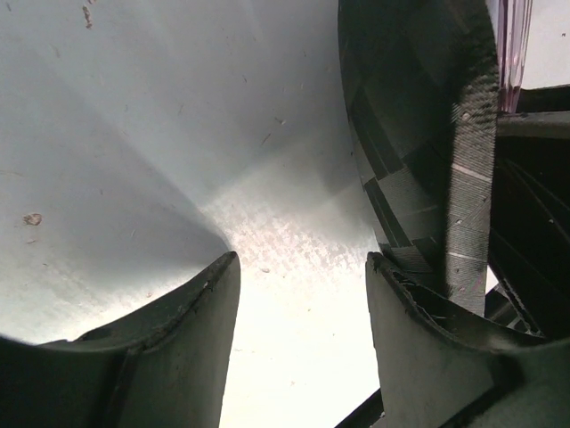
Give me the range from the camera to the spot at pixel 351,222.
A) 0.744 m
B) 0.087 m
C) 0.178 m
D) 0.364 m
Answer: C) 0.178 m
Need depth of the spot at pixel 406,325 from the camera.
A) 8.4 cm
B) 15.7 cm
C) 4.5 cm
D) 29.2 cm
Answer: A) 8.4 cm
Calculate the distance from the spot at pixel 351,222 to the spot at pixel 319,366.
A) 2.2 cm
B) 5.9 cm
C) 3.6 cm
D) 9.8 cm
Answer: D) 9.8 cm
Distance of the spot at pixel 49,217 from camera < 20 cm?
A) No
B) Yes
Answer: B) Yes
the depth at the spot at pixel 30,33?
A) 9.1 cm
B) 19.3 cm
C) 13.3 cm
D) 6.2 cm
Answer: A) 9.1 cm
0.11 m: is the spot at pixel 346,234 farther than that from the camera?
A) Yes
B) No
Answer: A) Yes
